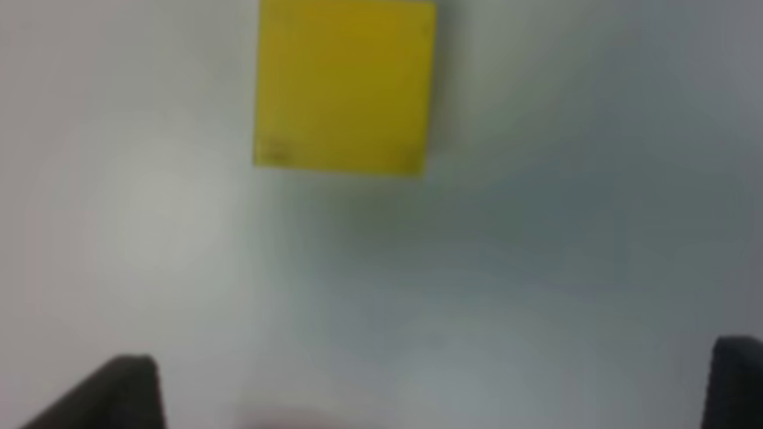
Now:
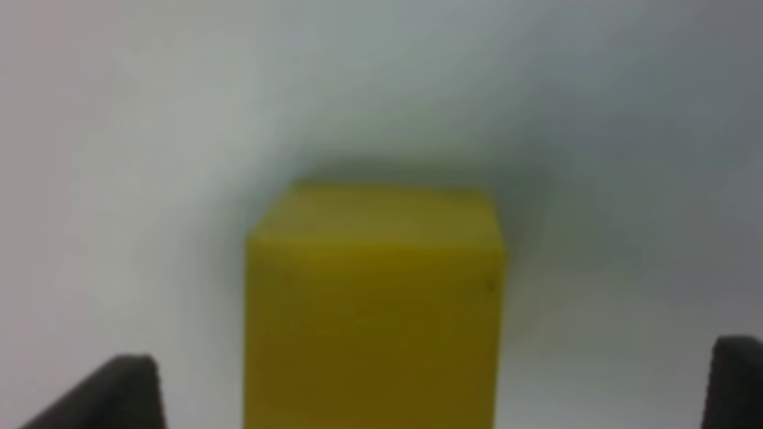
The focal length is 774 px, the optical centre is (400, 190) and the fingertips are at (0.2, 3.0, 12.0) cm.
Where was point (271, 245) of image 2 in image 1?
out of view
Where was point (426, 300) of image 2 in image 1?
[382, 39]
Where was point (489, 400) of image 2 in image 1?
[421, 110]
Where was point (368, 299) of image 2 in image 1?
[343, 36]
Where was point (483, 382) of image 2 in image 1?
[417, 97]
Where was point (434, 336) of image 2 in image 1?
[386, 64]
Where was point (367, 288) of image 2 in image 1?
[343, 28]
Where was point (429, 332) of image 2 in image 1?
[383, 62]
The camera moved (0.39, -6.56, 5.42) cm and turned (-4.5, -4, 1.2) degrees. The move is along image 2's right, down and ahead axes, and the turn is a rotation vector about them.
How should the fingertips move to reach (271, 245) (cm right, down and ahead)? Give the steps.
Same point in image 1: out of view, so can't triangulate
Depth ≈ 11.7 cm
Right of the camera = (x - centre x) * depth / focal length = (271 - 400) * 11.7 / 774 = -1.9 cm
Down from the camera = (y - centre y) * depth / focal length = (245 - 190) * 11.7 / 774 = 0.8 cm
From the fingertips = (right, down, depth) - fingertips = (-1.9, 0.8, 11.7) - (0.2, 3.0, 12.0) = (-2.1, -2.2, -0.3) cm
Between the fingers? no
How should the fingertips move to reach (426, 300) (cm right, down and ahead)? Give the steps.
Same point in image 1: (382, 39)
Lens distortion: small
Without the rotation = (382, 39) rotated by (4.5, 4, -1.2) degrees = (432, -26)
Parallax in y = -26 - 300 = -326 px
Pixels from centre = -26 - 190 = -216 px
Depth = (focal length * move down - pixels from centre * move ahead) / parallax = (774 * (-6.56) - (-216) * 5.42) / (-326) = (-5077.44 - (-1170.72)) / (-326) = -3906.72 / (-326) = 12.0 cm
Right of the camera = (x - centre x) * depth / focal length = (426 - 400) * 12.0 / 774 = 0.4 cm
Down from the camera = (y - centre y) * depth / focal length = (300 - 190) * 12.0 / 774 = 1.7 cm
From the fingertips = (right, down, depth) - fingertips = (0.4, 1.7, 12.0) - (0.2, 3.0, 12.0) = (0.2, -1.3, 0.0) cm
Between the fingers? maybe
